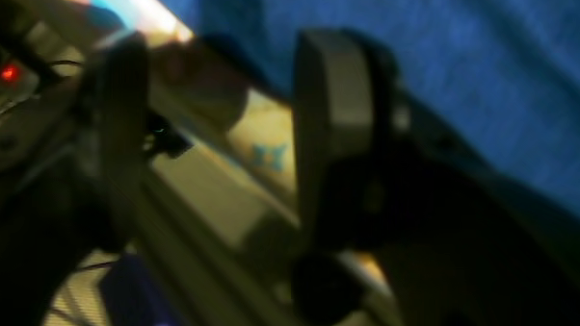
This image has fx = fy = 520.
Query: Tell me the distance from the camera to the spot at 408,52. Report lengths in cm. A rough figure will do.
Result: 16
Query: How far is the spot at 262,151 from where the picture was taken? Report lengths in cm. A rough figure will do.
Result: 16
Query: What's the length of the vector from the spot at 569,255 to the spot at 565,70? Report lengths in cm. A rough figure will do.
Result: 16
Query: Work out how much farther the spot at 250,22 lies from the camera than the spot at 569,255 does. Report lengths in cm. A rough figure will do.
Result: 7
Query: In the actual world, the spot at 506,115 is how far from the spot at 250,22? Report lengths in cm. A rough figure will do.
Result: 11
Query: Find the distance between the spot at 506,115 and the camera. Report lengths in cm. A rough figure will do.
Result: 19
